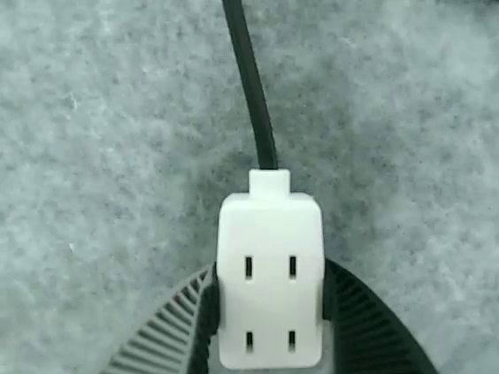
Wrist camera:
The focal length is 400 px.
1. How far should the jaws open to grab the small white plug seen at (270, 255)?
The small white plug seen at (270, 255): about 3.1 cm.
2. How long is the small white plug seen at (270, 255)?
About 5.8 cm.
